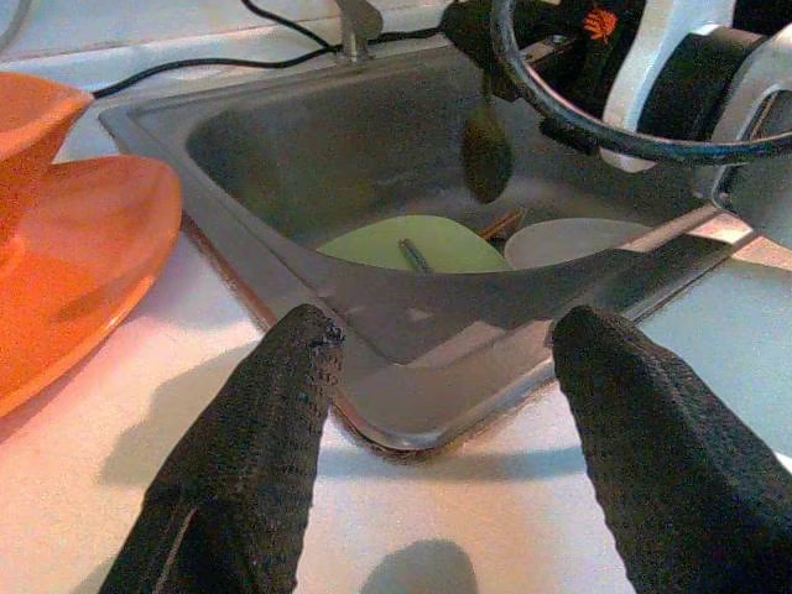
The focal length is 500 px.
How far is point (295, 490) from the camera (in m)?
0.072
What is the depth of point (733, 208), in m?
0.185
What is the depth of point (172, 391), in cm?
16.4
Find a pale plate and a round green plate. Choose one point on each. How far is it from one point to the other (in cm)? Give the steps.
Pale plate: pixel (583, 240), depth ≈ 48.7 cm
Round green plate: pixel (421, 243), depth ≈ 53.1 cm
Gap in the image plane ≈ 15.6 cm
Depth gap = 53.1 - 48.7 = 4.4 cm
Distance = sqrt(gap in the image plane^2 + depth gap^2) = sqrt(15.6^2 + 4.4^2) = 16.2 cm
